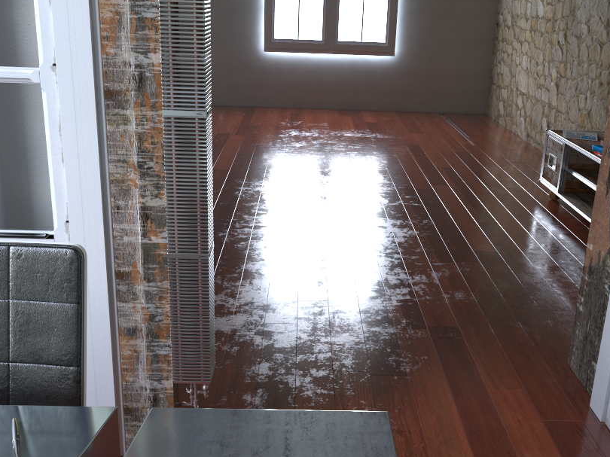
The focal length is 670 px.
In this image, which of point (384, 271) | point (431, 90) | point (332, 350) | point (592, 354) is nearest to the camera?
point (592, 354)

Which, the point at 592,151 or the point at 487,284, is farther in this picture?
the point at 592,151

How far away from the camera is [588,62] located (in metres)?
5.33

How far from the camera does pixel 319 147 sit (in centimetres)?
625

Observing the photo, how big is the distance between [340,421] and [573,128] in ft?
16.7

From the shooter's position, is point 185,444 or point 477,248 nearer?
point 185,444

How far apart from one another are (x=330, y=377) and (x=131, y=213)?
1103 mm

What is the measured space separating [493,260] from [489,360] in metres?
1.10

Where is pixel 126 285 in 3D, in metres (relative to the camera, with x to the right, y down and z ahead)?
(-0.50, 0.16, 1.91)

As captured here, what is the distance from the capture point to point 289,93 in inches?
324

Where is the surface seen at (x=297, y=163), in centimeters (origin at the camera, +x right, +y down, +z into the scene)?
(-7, -55, 563)

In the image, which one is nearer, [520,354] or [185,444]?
[185,444]

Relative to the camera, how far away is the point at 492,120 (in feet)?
25.8

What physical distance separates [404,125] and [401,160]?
1.69 metres

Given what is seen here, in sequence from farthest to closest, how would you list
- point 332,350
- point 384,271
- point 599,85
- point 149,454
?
point 599,85 > point 384,271 > point 332,350 > point 149,454

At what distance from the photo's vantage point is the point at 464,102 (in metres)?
8.26

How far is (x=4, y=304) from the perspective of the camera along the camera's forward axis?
4.29 ft

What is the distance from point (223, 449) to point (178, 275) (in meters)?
0.79

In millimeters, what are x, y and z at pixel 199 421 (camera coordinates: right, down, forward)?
(-188, 343, 1211)

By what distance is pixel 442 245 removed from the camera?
3916 millimetres

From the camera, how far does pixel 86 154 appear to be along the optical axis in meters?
1.78

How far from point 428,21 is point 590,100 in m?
3.15

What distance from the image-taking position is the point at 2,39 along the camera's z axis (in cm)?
204
